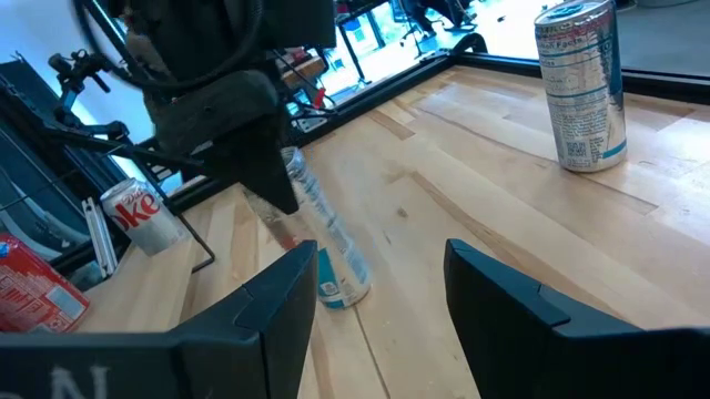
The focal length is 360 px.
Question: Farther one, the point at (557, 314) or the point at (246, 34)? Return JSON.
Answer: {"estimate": "point at (246, 34)"}

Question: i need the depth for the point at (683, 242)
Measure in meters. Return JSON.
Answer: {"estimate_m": 0.231}

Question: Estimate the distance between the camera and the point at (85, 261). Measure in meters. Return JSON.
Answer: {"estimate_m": 0.633}

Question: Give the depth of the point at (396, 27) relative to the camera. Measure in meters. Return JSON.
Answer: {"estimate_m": 3.725}

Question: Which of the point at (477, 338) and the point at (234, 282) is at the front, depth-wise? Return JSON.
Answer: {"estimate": "point at (477, 338)"}

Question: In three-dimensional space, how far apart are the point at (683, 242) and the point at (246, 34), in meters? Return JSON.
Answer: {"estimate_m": 0.305}

